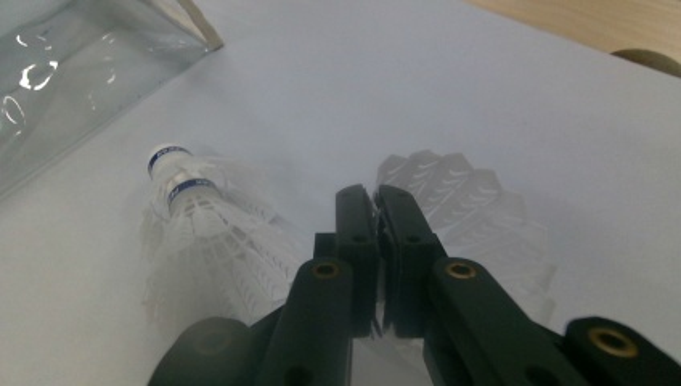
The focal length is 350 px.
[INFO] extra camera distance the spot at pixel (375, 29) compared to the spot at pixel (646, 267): 10.2 cm
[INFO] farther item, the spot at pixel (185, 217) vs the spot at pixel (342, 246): the spot at pixel (185, 217)
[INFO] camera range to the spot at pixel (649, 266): 14.9 cm
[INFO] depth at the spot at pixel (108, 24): 30.9 cm
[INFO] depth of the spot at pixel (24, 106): 26.9 cm
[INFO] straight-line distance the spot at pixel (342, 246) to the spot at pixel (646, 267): 14.8 cm
